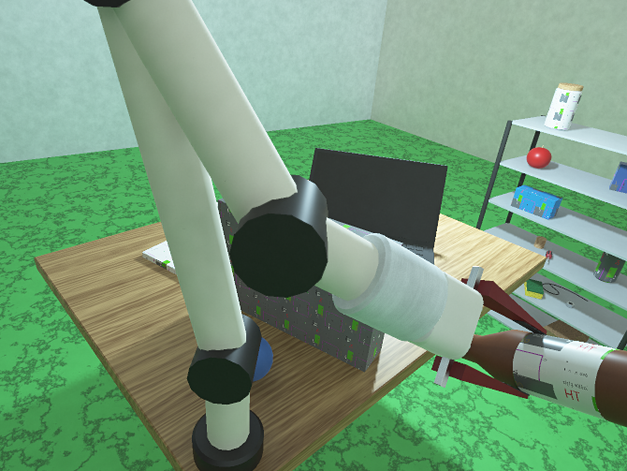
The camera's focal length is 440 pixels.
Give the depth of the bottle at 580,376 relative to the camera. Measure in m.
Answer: 0.374 m
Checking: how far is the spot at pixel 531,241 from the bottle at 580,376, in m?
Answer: 1.666 m
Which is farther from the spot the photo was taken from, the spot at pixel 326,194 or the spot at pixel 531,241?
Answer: the spot at pixel 531,241
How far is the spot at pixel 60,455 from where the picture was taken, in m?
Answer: 1.196 m
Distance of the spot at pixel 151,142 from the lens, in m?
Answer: 0.325 m
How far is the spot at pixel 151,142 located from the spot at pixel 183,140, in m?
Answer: 0.024 m
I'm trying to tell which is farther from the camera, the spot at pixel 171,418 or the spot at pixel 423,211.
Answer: the spot at pixel 423,211
